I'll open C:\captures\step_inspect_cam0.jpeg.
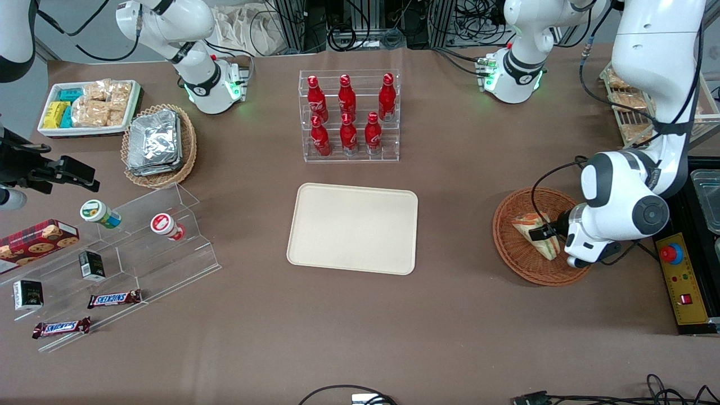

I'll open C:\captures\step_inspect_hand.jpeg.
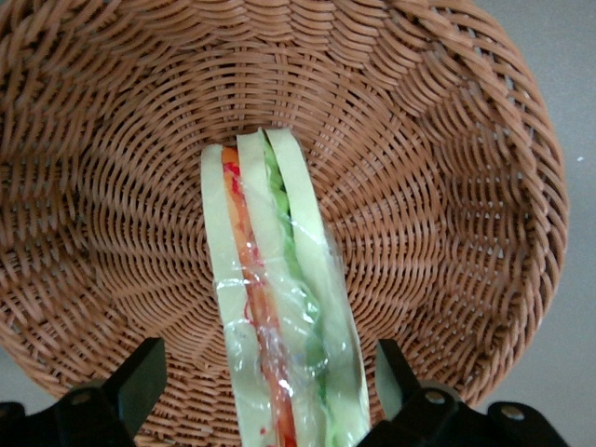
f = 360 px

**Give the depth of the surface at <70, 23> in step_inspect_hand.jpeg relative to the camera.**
14.1 cm

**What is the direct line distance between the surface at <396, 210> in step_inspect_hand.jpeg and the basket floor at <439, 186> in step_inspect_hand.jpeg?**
2.8 cm

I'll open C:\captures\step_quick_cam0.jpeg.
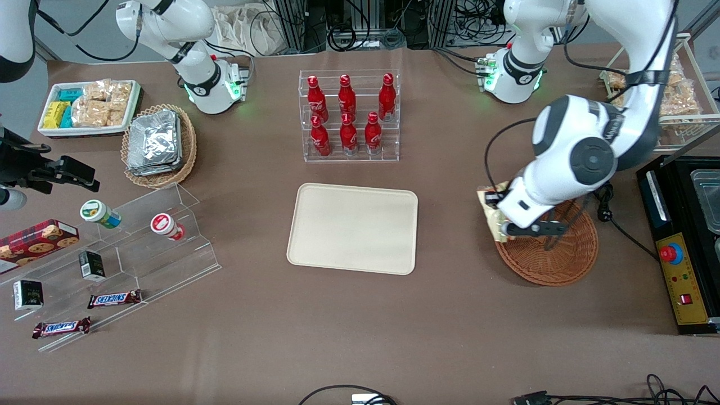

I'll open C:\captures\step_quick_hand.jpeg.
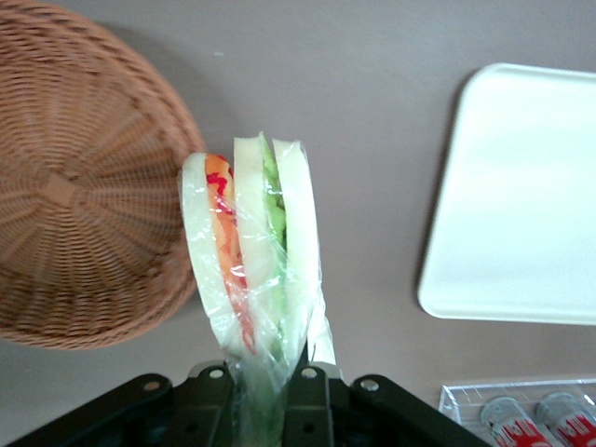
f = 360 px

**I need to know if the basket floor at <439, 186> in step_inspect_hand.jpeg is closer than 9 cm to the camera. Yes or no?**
no

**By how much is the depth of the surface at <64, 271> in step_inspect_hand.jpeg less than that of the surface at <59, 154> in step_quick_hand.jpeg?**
10.2 cm

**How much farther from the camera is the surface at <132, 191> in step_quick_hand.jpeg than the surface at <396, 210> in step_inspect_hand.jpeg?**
13.3 cm

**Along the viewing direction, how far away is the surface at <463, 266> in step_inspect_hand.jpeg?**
20.4 cm

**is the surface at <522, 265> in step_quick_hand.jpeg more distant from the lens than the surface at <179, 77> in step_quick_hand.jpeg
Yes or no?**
yes

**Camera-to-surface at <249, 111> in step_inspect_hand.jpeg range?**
18.0 cm

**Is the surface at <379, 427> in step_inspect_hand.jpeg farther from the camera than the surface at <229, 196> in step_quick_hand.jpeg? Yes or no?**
no

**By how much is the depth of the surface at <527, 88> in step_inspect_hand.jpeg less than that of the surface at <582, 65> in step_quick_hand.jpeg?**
20.1 cm

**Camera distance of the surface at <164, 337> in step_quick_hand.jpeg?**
40.8 cm

